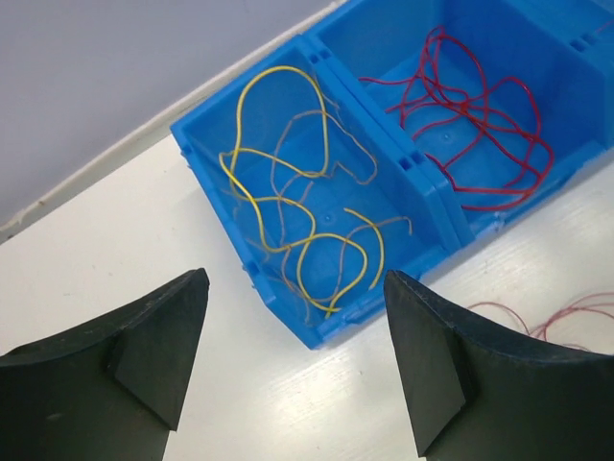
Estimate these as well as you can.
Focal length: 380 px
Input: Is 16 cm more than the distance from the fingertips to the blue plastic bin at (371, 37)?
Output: no
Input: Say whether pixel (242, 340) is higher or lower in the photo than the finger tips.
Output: lower
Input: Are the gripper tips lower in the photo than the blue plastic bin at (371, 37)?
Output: yes
